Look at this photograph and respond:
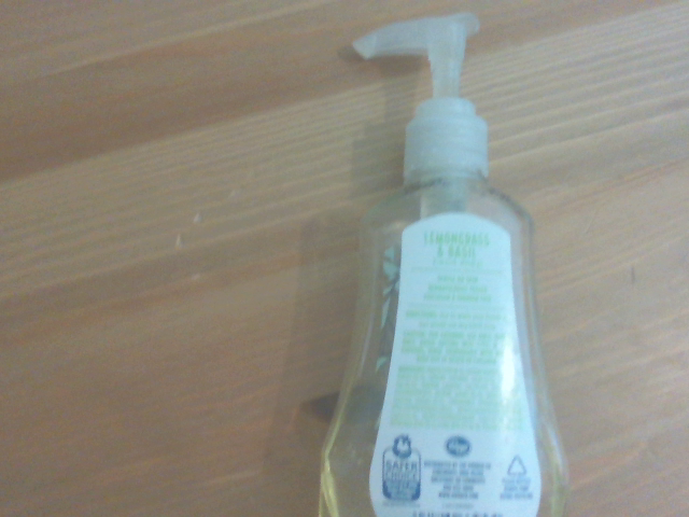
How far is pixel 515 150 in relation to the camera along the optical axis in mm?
237

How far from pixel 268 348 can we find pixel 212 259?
0.036 m

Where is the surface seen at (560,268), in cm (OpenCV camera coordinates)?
(7.7, 0.1, 23.0)

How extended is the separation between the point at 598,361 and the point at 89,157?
18.9cm

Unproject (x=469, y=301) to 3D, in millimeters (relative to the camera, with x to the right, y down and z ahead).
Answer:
(37, 10, 187)

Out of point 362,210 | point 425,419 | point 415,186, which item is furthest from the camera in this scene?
point 362,210

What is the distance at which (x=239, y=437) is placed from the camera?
217 mm

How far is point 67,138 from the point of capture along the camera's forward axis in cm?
22.9

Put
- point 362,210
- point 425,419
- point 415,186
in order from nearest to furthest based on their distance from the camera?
point 425,419 → point 415,186 → point 362,210

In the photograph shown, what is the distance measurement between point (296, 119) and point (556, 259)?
10.5 centimetres

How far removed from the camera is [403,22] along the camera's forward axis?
0.240 meters

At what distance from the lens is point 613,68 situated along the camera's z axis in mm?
244

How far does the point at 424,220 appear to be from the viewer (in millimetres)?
194

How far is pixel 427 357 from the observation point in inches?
7.22

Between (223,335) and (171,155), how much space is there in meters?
0.066

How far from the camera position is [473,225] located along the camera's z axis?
7.57 inches

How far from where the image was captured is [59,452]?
0.698 feet

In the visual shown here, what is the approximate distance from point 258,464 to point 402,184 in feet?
0.354

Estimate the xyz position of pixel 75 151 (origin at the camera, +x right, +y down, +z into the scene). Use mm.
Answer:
(-92, -40, 228)

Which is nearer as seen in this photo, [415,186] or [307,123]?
[415,186]

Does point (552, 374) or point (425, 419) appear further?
point (552, 374)

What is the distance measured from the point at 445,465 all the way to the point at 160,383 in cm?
9.8
